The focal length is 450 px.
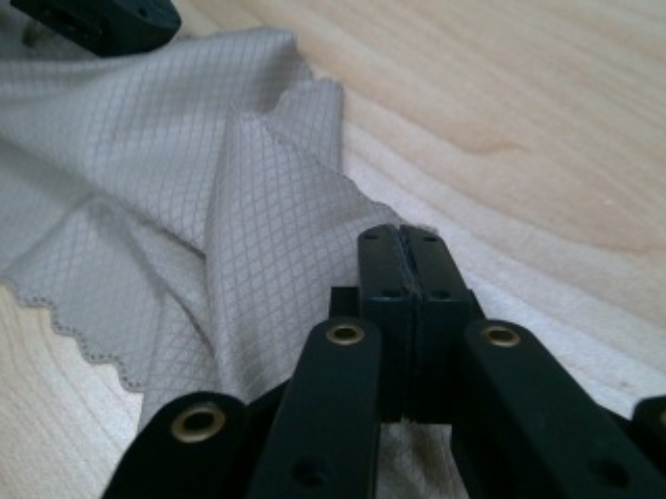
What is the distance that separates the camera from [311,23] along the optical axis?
175 millimetres

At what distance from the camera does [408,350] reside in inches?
3.15

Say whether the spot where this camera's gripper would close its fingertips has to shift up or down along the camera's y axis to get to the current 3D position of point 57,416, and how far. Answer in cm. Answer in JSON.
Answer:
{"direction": "down", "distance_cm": 3.5}

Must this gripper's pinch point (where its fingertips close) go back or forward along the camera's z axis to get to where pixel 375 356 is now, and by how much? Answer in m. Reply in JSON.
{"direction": "back", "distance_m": 0.045}

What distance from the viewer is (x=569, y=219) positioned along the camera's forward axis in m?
0.128

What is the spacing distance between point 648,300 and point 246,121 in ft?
0.391

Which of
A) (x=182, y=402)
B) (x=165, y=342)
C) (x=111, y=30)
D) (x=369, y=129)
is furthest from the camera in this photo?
(x=369, y=129)

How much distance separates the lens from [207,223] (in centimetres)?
11.2

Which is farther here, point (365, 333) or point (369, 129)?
point (369, 129)

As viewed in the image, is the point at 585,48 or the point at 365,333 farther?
the point at 585,48

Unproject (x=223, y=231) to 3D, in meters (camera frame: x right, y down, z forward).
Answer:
(-0.025, -0.004, 0.105)

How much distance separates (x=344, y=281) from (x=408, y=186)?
0.168 ft

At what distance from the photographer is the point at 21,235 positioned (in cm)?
14.4

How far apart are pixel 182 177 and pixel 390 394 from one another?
7.9 cm

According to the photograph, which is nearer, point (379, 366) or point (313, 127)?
point (379, 366)

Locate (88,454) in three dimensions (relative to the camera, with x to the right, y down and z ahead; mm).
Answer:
(-60, 51, 115)

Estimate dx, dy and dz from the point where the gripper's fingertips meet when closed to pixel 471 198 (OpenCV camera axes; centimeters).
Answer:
(2.6, -2.4, 2.2)

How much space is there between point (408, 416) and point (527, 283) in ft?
0.196

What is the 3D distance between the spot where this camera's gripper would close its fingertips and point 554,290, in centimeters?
4.6

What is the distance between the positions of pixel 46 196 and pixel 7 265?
24mm

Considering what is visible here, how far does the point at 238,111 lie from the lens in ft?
0.438

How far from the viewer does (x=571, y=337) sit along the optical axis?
0.373ft

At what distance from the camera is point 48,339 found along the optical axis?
129 millimetres

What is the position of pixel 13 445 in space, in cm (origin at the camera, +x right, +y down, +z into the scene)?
(-8.0, 4.9, 11.7)

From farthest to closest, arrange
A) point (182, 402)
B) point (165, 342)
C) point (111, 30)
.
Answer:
1. point (111, 30)
2. point (165, 342)
3. point (182, 402)

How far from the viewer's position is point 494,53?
0.522ft

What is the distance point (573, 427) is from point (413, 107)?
121mm
